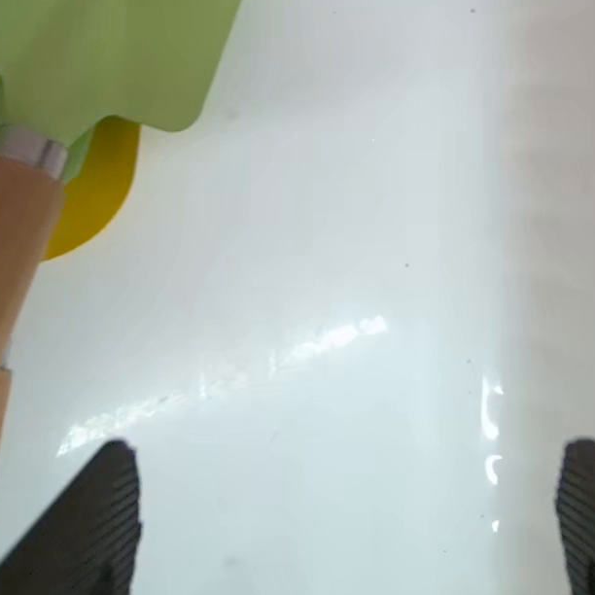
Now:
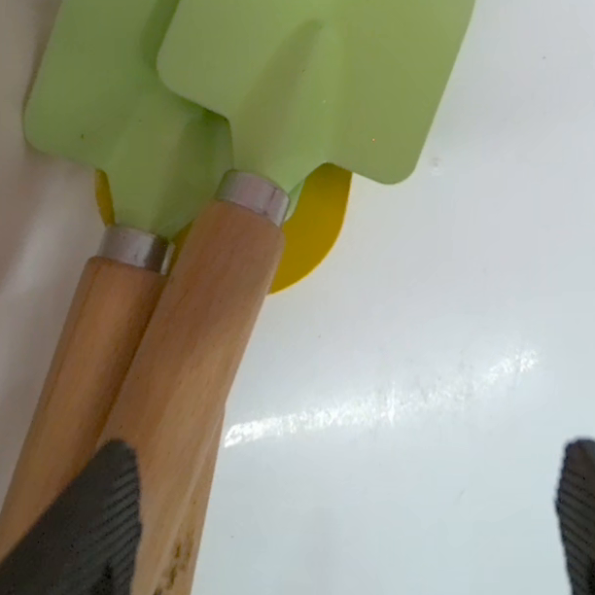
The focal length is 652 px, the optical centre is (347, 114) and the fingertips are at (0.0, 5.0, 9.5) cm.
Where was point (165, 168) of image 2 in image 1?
out of view
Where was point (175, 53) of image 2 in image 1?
out of view
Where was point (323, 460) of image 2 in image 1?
[126, 417]
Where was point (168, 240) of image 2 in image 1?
out of view
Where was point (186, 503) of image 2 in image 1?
out of view
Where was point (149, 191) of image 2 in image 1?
out of view
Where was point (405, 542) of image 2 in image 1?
[219, 489]
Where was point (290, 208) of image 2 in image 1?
[72, 166]
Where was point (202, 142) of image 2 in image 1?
out of view
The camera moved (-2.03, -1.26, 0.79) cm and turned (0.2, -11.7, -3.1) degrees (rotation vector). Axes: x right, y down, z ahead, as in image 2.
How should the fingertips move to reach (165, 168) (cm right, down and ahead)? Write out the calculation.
Same point in image 1: out of view, so can't triangulate
Depth ≈ 15.9 cm
Right of the camera = (x - centre x) × depth / focal length = (165 - 347) × 15.9 / 652 = -4.4 cm
Down from the camera = (y - centre y) × depth / focal length = (168 - 114) × 15.9 / 652 = 1.3 cm
From the fingertips = (right, down, depth) - fingertips = (-4.4, 1.3, 15.9) - (0.0, 5.0, 9.5) = (-4.4, -3.7, 6.4) cm
Would closing now pinch that exact spot? no
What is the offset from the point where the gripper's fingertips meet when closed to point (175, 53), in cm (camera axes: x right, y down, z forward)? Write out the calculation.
Same point in image 1: out of view, so can't triangulate
Depth ≈ 15.5 cm
Right of the camera = (x - centre x) × depth / focal length = (175 - 347) × 15.5 / 652 = -4.1 cm
Down from the camera = (y - centre y) × depth / focal length = (53 - 114) × 15.5 / 652 = -1.5 cm
From the fingertips = (right, down, depth) - fingertips = (-4.1, -1.5, 15.5) - (0.0, 5.0, 9.5) = (-4.1, -6.5, 6.0) cm
Would closing now pinch that exact spot? no
